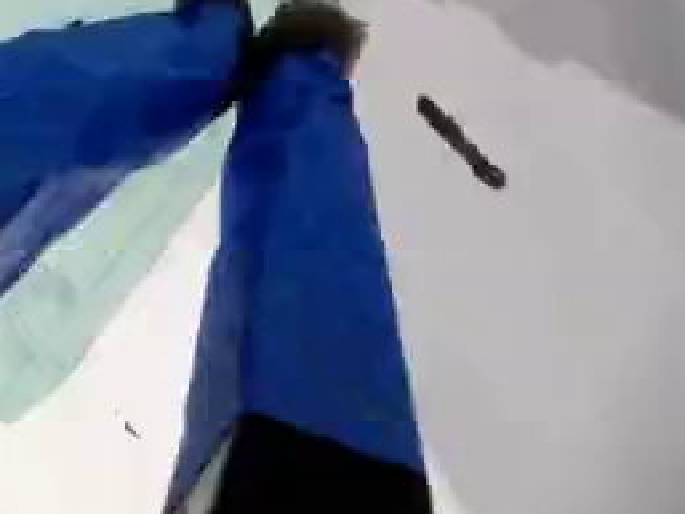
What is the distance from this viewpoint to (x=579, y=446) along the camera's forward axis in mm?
225

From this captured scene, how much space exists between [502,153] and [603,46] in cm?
2.7

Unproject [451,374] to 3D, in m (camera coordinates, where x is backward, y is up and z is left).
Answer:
(-0.241, -0.021, -0.020)

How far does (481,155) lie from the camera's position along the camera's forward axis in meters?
0.225

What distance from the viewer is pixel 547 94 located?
0.213 metres

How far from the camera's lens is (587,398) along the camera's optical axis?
222 mm

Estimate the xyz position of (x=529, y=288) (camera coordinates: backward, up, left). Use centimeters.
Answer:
(-22.5, -0.5, -3.1)

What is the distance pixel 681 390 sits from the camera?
0.689 feet

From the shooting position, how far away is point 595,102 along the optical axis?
0.681 ft

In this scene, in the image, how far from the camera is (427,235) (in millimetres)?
237

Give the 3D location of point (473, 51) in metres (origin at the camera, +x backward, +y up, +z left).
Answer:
(-0.221, 0.035, -0.022)

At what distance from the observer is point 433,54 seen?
0.227 metres

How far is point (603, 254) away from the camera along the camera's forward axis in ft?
0.700
